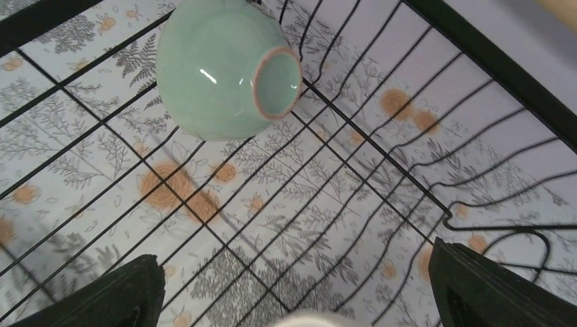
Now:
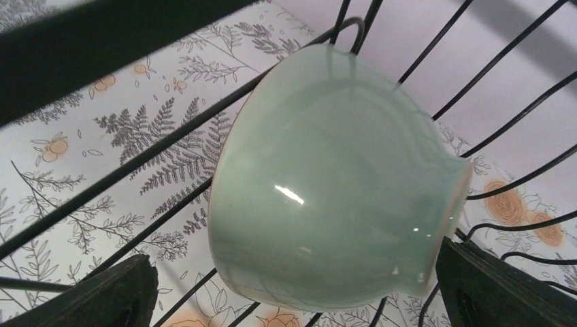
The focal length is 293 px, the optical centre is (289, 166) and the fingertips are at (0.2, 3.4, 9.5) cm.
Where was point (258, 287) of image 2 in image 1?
[189, 123]
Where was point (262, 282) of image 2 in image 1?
[192, 120]
